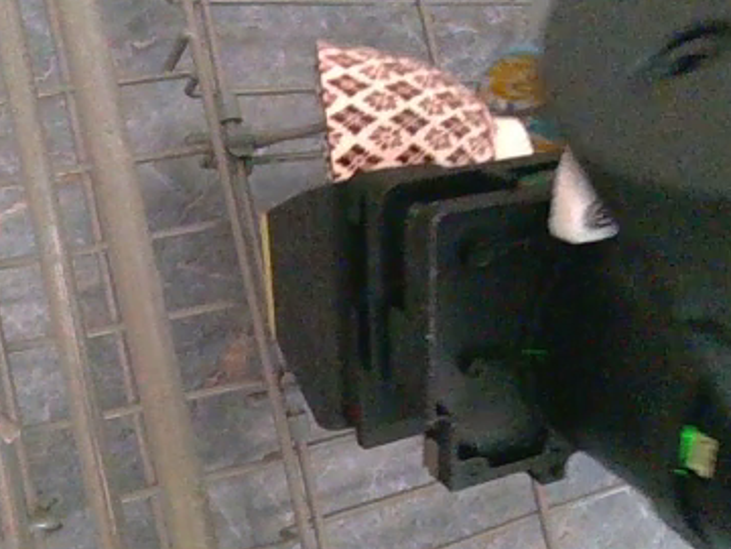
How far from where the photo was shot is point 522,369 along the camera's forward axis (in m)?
0.16

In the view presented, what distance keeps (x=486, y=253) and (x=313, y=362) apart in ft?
0.19

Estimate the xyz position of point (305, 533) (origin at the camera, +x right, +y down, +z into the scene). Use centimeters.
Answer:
(-2.5, 10.9, 33.0)

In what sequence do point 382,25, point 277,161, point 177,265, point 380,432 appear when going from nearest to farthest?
point 380,432 → point 177,265 → point 277,161 → point 382,25

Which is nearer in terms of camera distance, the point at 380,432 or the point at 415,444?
the point at 380,432

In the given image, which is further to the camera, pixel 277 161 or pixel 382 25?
pixel 382 25

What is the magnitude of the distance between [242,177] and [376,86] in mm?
122

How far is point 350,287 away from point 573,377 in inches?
1.93

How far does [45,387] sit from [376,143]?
164 mm

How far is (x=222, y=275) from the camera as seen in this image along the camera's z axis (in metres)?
0.34

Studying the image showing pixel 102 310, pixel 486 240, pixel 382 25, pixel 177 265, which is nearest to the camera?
pixel 486 240

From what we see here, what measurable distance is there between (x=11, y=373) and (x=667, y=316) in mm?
228

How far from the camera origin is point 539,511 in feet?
1.28

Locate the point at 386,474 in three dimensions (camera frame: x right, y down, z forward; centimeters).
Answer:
(0.9, 9.0, 35.8)

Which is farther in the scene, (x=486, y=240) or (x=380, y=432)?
(x=380, y=432)

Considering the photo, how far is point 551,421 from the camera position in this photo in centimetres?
16.6

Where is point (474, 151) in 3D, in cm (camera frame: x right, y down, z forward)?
(3.0, -3.4, 23.6)

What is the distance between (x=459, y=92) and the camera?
0.810ft

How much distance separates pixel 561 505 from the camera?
40.0cm

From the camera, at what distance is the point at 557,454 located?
0.563ft

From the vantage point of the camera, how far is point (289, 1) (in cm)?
38.8

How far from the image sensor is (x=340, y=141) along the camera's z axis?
219mm

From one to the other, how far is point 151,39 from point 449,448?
0.26 metres
